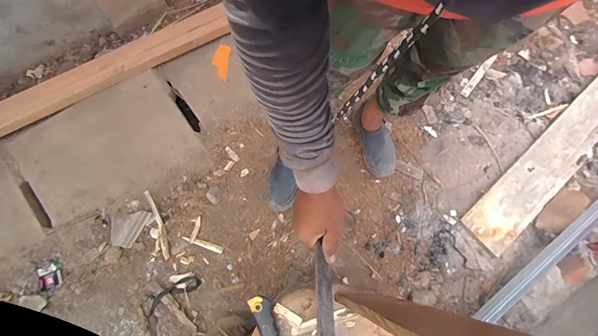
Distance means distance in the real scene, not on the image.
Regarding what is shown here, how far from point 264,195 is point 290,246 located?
0.193m

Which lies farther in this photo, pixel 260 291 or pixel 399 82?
pixel 260 291

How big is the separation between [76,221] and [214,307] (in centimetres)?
57.3

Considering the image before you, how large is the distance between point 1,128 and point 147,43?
57.4 centimetres

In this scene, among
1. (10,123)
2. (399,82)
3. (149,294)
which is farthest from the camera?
(10,123)

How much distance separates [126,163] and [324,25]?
105.6 centimetres

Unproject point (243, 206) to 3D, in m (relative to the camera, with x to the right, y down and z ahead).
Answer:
(-0.188, 0.131, 1.151)

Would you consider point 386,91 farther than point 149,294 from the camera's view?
No

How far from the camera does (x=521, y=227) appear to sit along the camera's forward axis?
43.57 inches

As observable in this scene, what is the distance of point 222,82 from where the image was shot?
136.7cm

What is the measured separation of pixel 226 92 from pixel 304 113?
3.254 feet

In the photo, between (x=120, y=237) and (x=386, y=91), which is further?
(x=120, y=237)

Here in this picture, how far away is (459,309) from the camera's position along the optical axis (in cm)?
106.4

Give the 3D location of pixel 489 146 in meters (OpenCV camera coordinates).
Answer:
(0.683, -0.076, 1.215)

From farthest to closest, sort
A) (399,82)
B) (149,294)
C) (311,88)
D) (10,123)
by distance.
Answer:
1. (10,123)
2. (149,294)
3. (399,82)
4. (311,88)

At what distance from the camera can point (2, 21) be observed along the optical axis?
107.7 centimetres

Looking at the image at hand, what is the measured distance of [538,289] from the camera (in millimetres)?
1024

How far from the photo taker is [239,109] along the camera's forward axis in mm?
1293

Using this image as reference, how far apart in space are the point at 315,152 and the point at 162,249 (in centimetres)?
84.6

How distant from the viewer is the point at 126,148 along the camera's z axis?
4.051 feet

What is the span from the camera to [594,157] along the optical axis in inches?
49.90

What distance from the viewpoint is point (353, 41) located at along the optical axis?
61.0cm

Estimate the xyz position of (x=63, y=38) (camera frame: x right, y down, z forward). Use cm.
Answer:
(-88.3, -48.6, 127.1)
